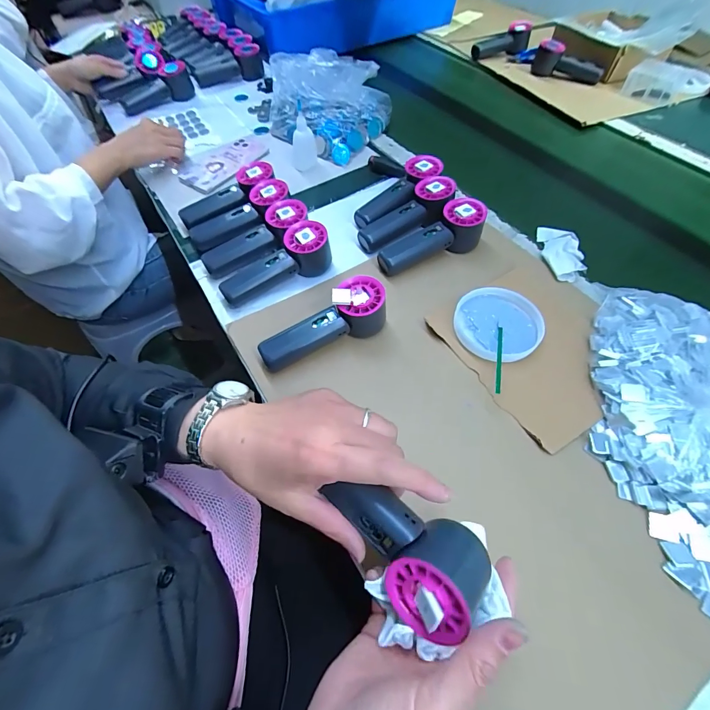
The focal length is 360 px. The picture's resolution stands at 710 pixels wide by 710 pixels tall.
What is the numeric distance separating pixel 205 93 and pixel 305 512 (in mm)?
951

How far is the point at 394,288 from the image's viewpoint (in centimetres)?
49.1

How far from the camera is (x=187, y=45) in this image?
3.015 feet

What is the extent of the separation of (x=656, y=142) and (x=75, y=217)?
1.03 metres

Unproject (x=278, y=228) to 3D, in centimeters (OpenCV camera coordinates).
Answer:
(-10.4, -17.2, 49.5)

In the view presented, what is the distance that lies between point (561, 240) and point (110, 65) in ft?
3.25

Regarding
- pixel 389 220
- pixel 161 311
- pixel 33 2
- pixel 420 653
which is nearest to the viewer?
pixel 420 653

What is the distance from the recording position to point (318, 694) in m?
0.23

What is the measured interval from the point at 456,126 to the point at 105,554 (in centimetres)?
90.1

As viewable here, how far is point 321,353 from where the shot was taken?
435mm

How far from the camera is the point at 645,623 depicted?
0.29 metres

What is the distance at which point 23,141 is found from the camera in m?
0.51

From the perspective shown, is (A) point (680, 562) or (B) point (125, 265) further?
(B) point (125, 265)

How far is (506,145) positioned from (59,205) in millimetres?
787

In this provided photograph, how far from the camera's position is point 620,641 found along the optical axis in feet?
0.95

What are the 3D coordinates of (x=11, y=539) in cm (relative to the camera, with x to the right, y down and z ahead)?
(-15.0, 8.1, 15.9)

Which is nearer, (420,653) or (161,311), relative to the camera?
(420,653)

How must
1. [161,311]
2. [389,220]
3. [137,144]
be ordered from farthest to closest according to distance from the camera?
1. [161,311]
2. [137,144]
3. [389,220]

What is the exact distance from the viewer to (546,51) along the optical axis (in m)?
0.85

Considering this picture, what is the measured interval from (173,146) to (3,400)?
597mm

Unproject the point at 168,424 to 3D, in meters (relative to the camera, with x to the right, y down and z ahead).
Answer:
(-0.143, 0.053, 0.279)

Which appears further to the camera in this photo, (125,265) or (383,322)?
(125,265)

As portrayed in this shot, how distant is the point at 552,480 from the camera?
35.0 cm
